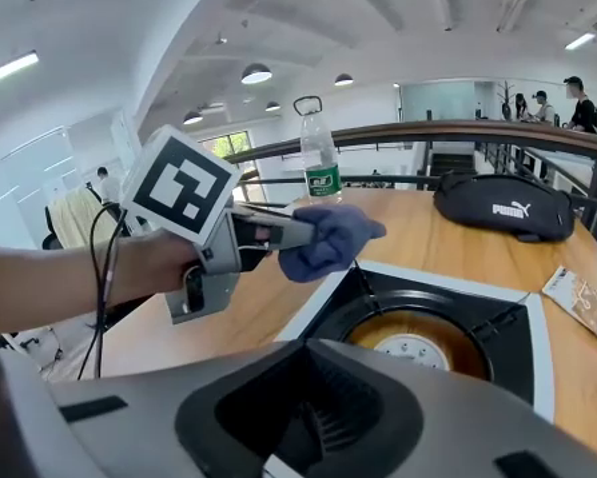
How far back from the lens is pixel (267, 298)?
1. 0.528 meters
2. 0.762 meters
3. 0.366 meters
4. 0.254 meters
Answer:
3
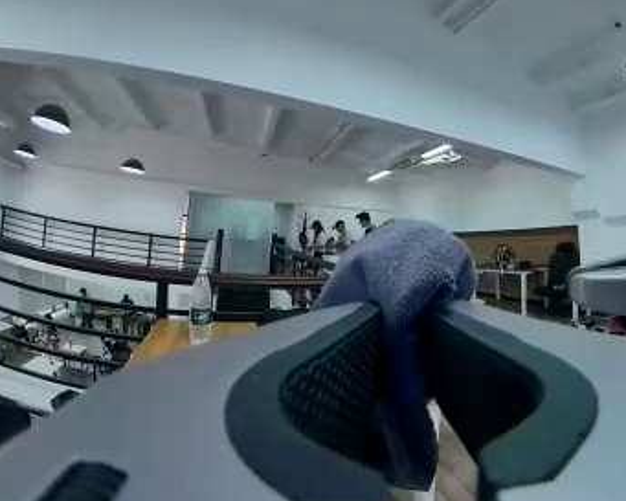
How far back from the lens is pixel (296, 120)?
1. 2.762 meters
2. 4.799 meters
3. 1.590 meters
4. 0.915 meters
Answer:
2
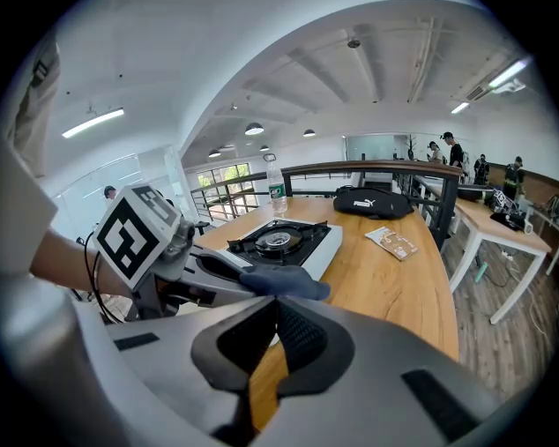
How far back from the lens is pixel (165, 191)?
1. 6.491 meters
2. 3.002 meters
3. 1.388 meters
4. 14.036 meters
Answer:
2
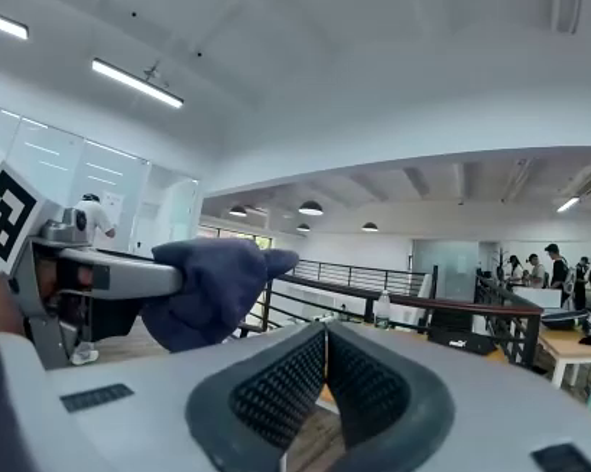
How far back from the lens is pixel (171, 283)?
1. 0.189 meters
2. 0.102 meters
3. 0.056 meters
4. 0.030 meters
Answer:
1
